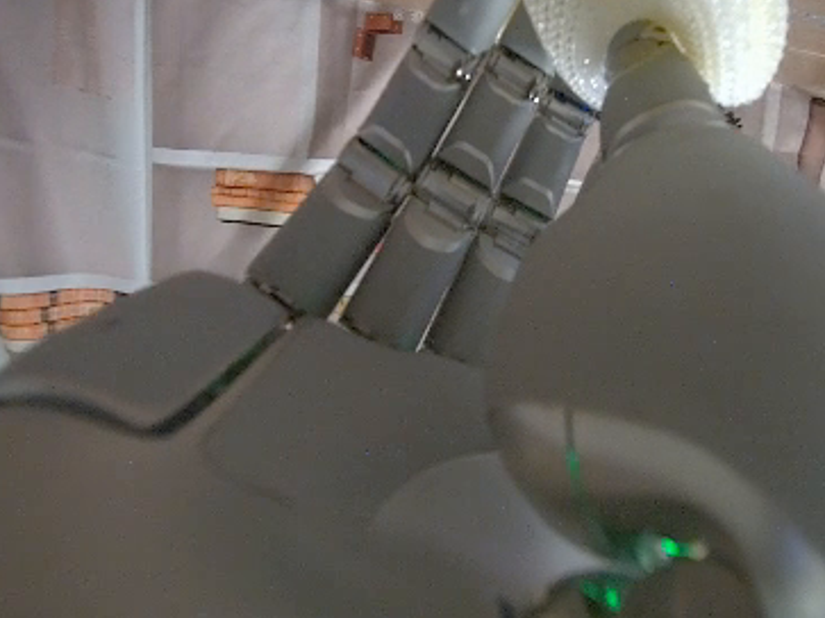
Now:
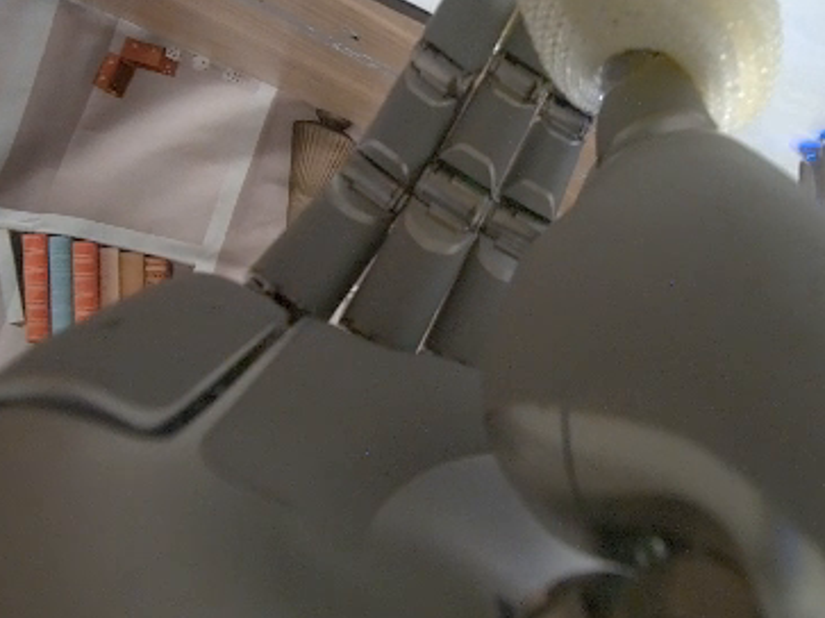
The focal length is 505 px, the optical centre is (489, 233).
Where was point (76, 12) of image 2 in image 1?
[332, 3]
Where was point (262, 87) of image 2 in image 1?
hidden
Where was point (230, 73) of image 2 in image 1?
hidden
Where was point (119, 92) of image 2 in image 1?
[369, 56]
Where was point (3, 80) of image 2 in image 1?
[301, 68]
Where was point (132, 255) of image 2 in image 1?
hidden
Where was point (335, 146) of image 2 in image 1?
hidden
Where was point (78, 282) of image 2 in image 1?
hidden
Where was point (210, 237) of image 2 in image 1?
hidden
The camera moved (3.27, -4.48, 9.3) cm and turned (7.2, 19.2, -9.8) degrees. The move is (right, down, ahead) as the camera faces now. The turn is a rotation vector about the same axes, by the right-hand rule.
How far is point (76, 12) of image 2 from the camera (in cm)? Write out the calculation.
Match in image 1: (332, 3)
Lens distortion: small, but non-square pixels can throw off triangulation
Estimated depth ≈ 47.1 cm
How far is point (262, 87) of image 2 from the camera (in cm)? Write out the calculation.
Match in image 1: hidden, so can't triangulate
Estimated depth ≈ 56.0 cm
